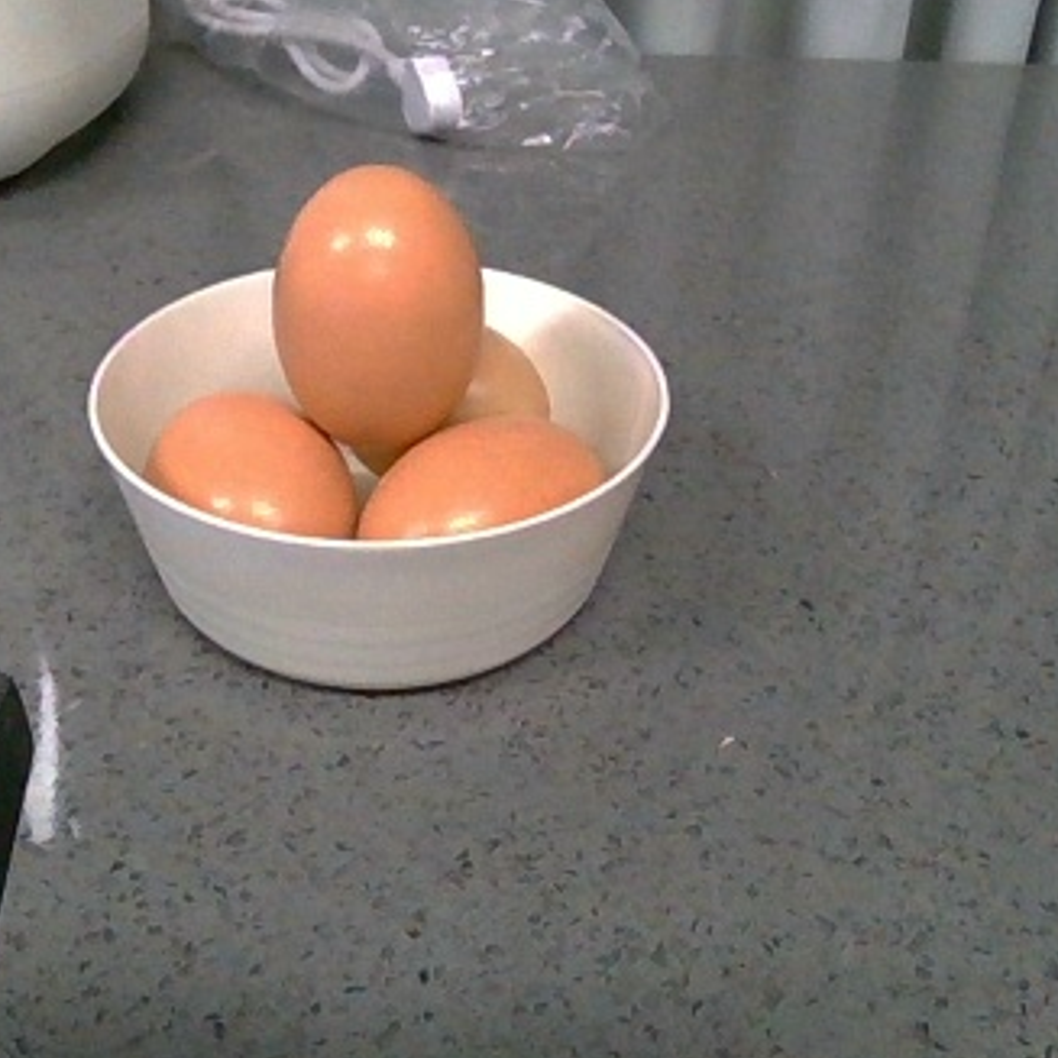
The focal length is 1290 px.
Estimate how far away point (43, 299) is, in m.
0.416
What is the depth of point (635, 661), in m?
0.266
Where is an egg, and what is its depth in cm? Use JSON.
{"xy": [237, 454], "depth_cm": 25.7}
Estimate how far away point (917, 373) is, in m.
0.378
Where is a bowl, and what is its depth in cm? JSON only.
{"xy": [325, 609], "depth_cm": 23.6}
